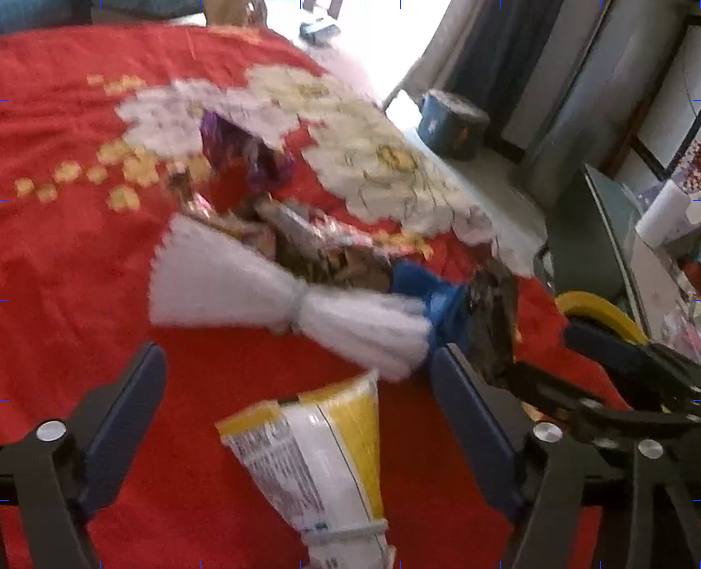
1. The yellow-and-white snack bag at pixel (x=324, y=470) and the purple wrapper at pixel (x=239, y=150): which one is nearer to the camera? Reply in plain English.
The yellow-and-white snack bag is closer.
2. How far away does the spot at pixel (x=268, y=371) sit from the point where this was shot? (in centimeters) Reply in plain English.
Somewhere near 19.0 cm.
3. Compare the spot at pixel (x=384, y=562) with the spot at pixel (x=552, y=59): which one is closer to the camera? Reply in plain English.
The spot at pixel (x=384, y=562) is in front.
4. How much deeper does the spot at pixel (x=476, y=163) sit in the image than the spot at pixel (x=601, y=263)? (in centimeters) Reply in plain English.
The spot at pixel (x=476, y=163) is farther by 97.7 cm.
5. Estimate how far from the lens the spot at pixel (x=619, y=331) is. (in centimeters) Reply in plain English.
The spot at pixel (x=619, y=331) sits about 46.0 cm away.
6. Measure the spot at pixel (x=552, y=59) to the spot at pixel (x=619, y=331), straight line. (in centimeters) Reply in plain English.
Around 181.6 cm.
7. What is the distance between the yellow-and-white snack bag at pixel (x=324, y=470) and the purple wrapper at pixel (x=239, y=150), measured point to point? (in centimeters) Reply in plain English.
Around 21.4 cm.
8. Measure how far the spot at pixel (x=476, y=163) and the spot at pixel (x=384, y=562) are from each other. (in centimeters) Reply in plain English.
Somewhere around 200.7 cm.
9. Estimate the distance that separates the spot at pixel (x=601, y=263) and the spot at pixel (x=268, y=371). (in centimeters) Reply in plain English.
My estimate is 101.9 cm.
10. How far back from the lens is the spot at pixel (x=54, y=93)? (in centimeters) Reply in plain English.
Roughly 27.4 cm from the viewpoint.
